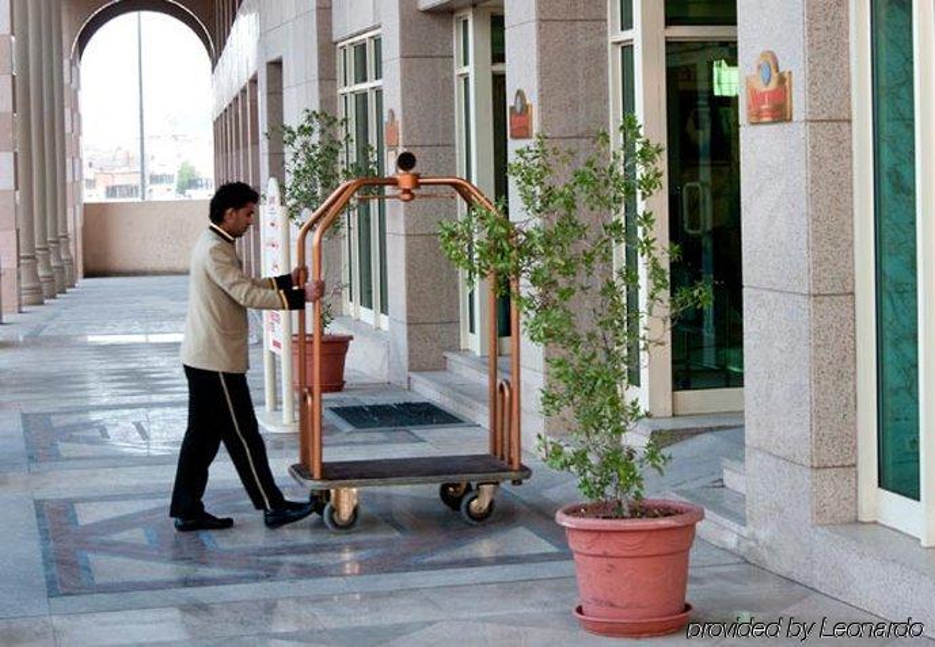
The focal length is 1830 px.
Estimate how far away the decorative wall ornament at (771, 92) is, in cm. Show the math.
Edges: (767, 50), (769, 124)
Actual size ~ 31.1 cm
Apparent size = sqrt((769 - 767)**2 + (124 - 50)**2) = 74 px
Depth = focal length * actual size / apparent size = 1830 * 31.1 / 74 = 769.1 cm
